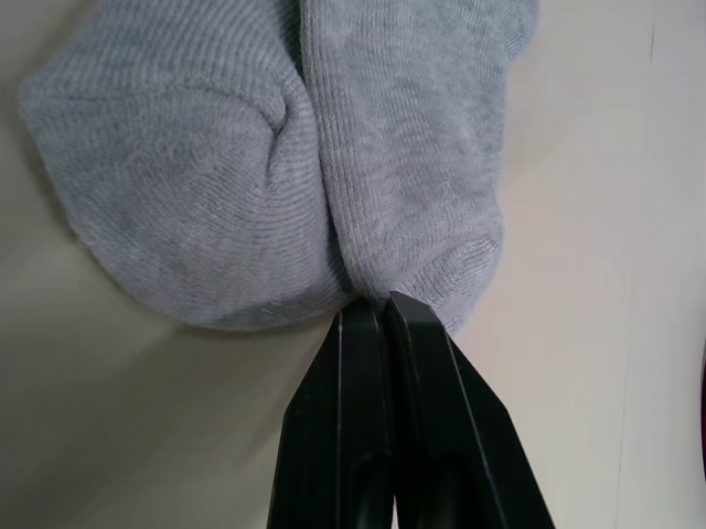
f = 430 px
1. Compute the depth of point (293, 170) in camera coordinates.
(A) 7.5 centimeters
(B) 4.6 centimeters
A
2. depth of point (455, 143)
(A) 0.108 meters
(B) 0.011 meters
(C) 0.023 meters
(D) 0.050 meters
A
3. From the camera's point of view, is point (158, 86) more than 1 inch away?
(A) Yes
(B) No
A
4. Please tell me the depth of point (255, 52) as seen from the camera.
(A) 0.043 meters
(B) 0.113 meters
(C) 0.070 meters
C
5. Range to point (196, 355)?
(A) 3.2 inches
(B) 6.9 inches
A
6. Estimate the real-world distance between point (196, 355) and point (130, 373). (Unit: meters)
0.011 meters
